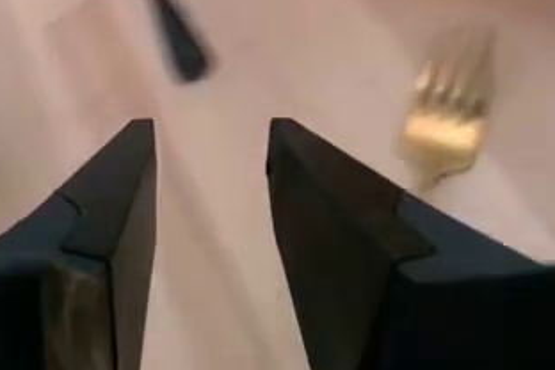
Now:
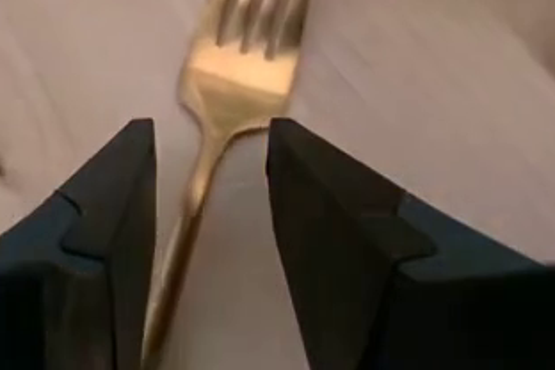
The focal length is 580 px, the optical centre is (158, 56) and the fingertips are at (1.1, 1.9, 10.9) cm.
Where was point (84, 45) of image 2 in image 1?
[332, 117]
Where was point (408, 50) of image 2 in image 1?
out of view
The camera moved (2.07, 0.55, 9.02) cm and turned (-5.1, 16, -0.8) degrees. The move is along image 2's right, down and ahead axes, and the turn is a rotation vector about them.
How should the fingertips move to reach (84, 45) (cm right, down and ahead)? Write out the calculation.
Match in image 1: (332, 117)
Lens distortion: small
With the camera's turn undone = (332, 117) rotated by (5.1, -16, 0.8) degrees = (164, 65)
Shift in x = 164 - 84 = 80 px
Pixels from centre = 164 - 158 = 6 px
Depth = (focal length * move right - pixels from centre * move ahead) / shift = (580 * 2.07 - 6 * 9.02) / 80 = (1200.6 - 54.12) / 80 = 1146.48 / 80 = 14.3 cm
Right of the camera = (x - centre x) * depth / focal length = (84 - 158) * 14.3 / 580 = -1.8 cm
Down from the camera = (y - centre y) * depth / focal length = (45 - 56) * 14.3 / 580 = -0.3 cm
From the fingertips = (right, down, depth) - fingertips = (-1.8, -0.3, 14.3) - (1.1, 1.9, 10.9) = (-2.9, -2.2, 3.4) cm
Would closing now pinch that exact spot? no
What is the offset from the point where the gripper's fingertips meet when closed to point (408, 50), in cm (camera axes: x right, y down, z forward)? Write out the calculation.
Match in image 1: out of view, so can't triangulate
Estimated depth ~ 12.5 cm
Right of the camera = (x - centre x) * depth / focal length = (408 - 158) * 12.5 / 580 = 5.4 cm
Down from the camera = (y - centre y) * depth / focal length = (50 - 56) * 12.5 / 580 = -0.1 cm
From the fingertips = (right, down, depth) - fingertips = (5.4, -0.1, 12.5) - (1.1, 1.9, 10.9) = (4.3, -2.0, 1.6) cm
Would closing now pinch that exact spot? no
